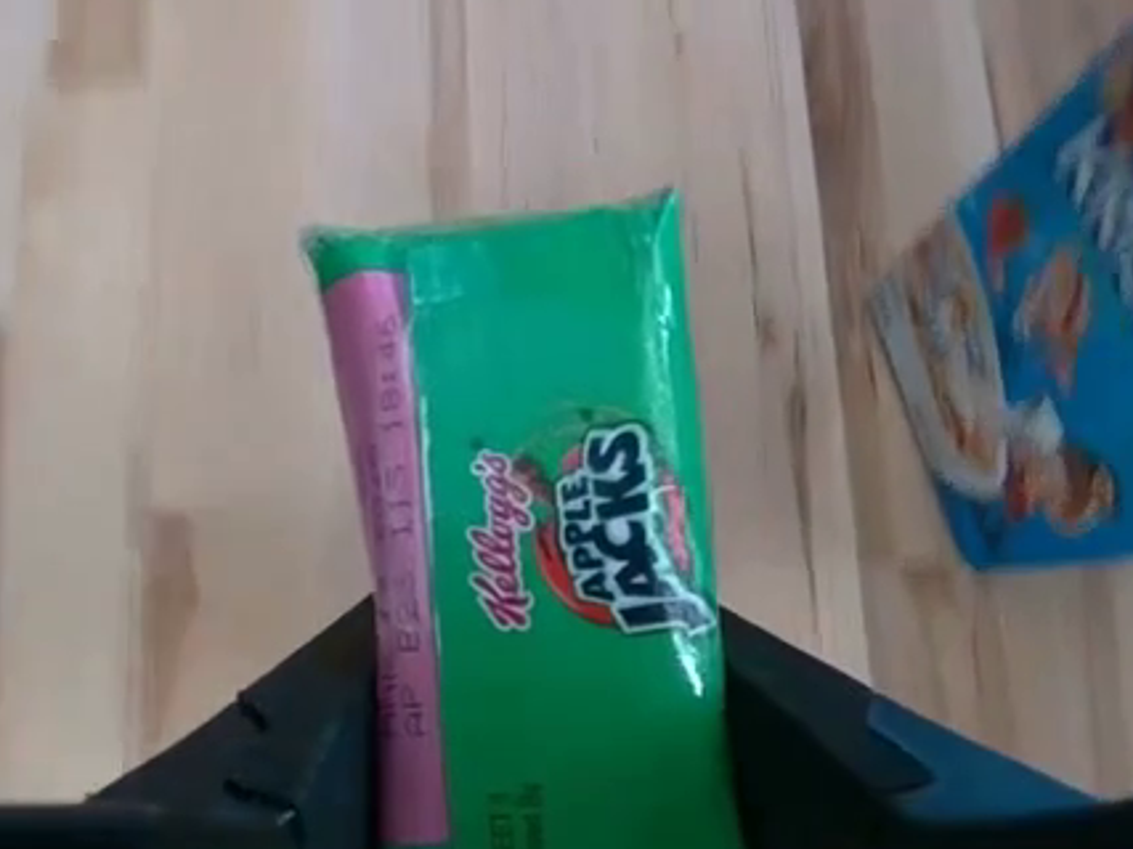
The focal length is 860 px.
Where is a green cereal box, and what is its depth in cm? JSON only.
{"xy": [508, 319], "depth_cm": 9.0}
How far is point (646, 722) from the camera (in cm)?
8.2
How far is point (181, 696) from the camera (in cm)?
21.8
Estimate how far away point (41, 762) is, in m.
0.22
